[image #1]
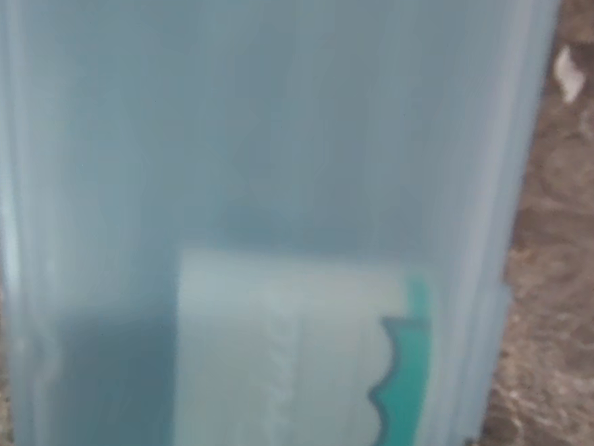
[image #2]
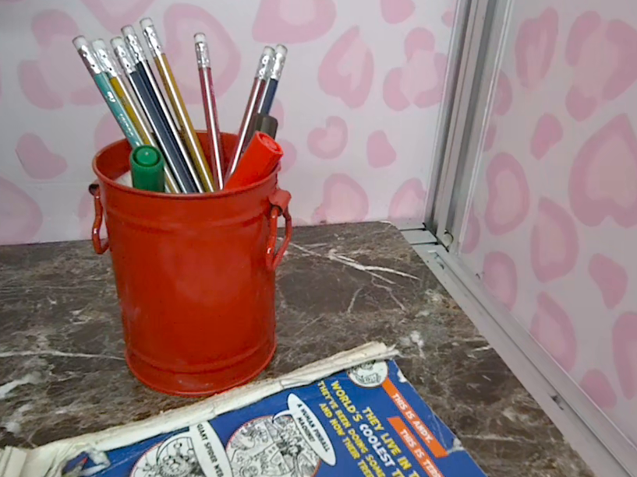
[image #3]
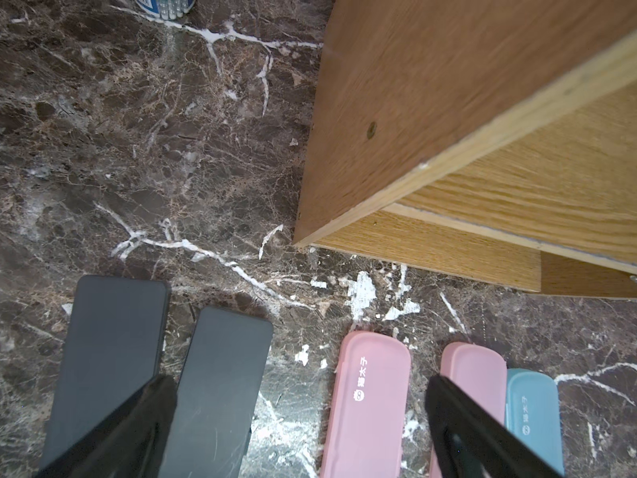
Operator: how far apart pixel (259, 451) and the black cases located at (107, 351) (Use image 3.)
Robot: 15.9 centimetres
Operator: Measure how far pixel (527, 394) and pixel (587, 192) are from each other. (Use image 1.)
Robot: 3.8 centimetres
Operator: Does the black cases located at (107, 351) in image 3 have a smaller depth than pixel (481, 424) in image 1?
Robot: Nope
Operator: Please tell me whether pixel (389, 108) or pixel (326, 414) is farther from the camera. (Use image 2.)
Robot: Pixel (389, 108)
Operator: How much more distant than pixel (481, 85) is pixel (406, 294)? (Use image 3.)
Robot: 24.4 centimetres
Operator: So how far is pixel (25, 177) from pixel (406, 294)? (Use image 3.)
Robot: 39.0 centimetres
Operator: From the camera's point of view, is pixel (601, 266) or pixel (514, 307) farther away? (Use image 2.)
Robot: Pixel (514, 307)
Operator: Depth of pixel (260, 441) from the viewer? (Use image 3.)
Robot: 25.1 centimetres
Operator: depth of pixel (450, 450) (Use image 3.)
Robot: 8.8 centimetres
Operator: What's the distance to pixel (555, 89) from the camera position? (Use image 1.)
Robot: 8.6 centimetres
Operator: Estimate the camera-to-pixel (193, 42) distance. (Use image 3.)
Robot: 28.1 centimetres
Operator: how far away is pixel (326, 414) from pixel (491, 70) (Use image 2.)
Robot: 35.8 centimetres
